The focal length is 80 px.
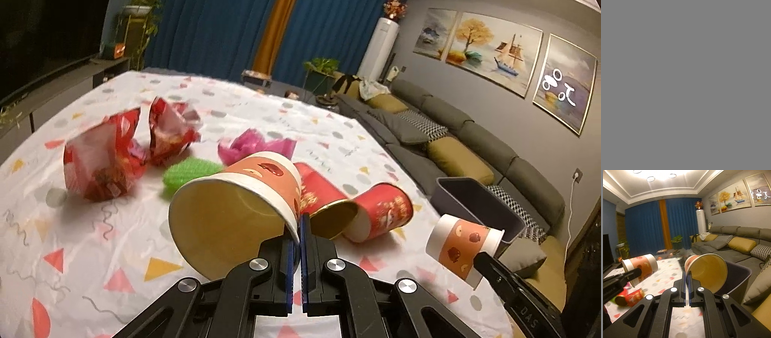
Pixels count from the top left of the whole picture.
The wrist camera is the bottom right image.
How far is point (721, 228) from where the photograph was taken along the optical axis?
2.229m

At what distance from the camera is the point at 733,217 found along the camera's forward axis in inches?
71.12

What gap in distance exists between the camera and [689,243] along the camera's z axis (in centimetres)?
352.8

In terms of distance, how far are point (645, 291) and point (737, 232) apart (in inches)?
81.12

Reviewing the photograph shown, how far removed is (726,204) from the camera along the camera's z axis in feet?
6.152

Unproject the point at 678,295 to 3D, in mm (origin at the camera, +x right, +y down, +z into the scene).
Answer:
(-9, 43, 75)

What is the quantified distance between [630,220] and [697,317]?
3817 mm

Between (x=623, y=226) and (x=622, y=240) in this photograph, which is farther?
(x=623, y=226)

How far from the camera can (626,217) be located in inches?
98.21

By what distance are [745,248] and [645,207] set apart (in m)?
3.700

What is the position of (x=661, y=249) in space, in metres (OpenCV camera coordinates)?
(-1.080, -0.212, 3.266)

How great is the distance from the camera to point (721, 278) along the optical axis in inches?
5.36

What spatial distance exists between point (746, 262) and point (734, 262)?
20.4 cm

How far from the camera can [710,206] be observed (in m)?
2.668

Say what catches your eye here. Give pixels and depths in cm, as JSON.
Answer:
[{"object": "bin", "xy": [738, 273], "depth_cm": 29.6}, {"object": "red can", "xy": [629, 298], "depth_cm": 20.8}, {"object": "grey sofa", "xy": [748, 232], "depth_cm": 128.3}]

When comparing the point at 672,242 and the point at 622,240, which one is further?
the point at 622,240

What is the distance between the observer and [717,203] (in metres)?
2.264

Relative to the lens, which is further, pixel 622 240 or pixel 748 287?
pixel 622 240
